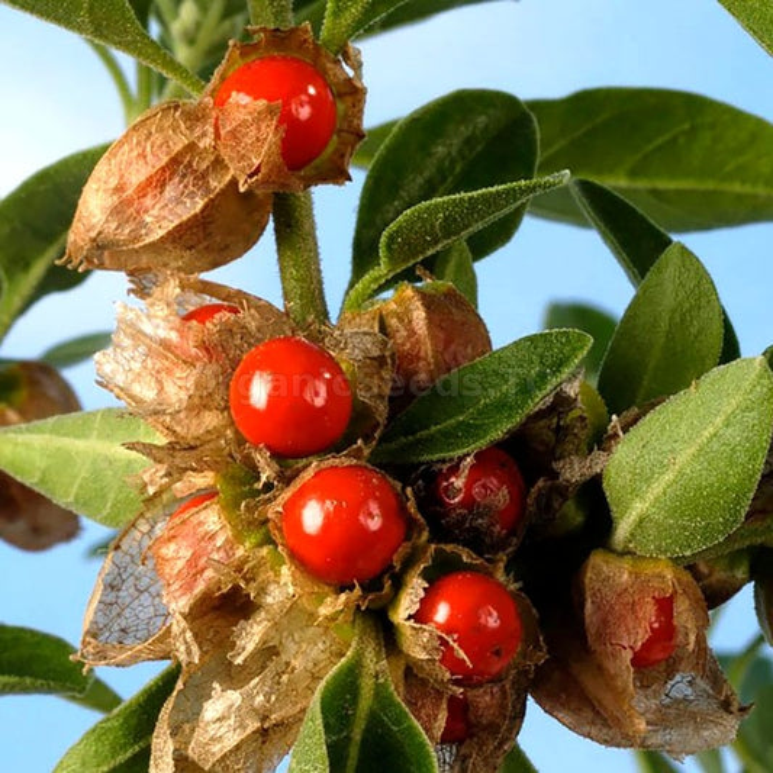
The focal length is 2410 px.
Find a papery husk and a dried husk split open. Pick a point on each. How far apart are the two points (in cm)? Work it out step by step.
Papery husk: at (244, 676), depth ≈ 13.3 cm
Dried husk split open: at (609, 675), depth ≈ 13.4 cm
Offset in the image plane ≈ 2.0 cm
Depth offset = 13.4 - 13.3 = 0.1 cm
Total distance = √(offset in the image plane² + depth offset²) = √(2.0² + 0.1²) = 2.0 cm
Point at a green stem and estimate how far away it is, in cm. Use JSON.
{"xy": [299, 258], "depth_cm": 14.5}
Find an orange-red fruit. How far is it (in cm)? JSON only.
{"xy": [344, 524], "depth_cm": 12.8}
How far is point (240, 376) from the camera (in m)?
0.132
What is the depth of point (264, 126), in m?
0.138
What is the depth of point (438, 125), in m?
0.161
